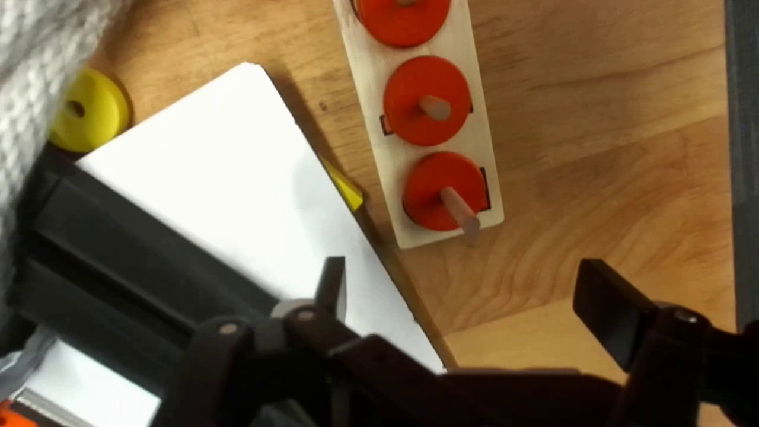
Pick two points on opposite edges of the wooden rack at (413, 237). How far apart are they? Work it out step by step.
Physical size ≈ 5.3 cm
Edges: (365, 126), (483, 95)
Size in the image = √((483 - 365)² + (126 - 95)²) = 122 px
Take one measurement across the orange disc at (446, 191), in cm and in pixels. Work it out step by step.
Physical size ≈ 3.9 cm
Edges: (403, 199), (485, 184)
Size in the image = √((485 - 403)² + (199 - 184)²) = 83 px
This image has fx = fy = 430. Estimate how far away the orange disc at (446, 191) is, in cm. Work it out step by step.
Distance = focal length × physical size / size in the image = 430 × 3.9 / 83 = 20.2 cm
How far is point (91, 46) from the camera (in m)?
0.160
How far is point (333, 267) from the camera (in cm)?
14.7
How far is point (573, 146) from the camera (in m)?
0.215
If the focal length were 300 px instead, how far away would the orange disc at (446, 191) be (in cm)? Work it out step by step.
Distance = focal length × physical size / size in the image = 300 × 3.9 / 83 = 14.1 cm
